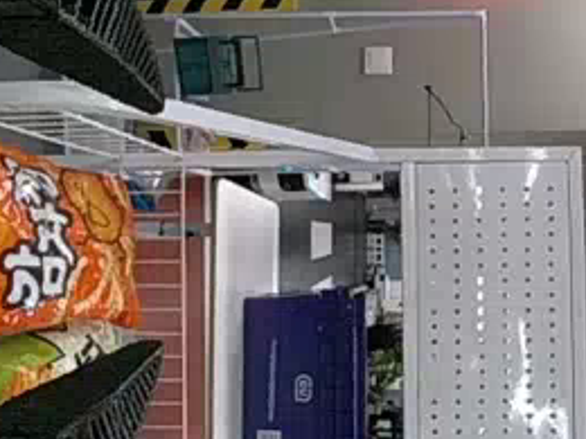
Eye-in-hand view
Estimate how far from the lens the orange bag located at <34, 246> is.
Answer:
0.42 meters.
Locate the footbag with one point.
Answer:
Can't see any footbag.
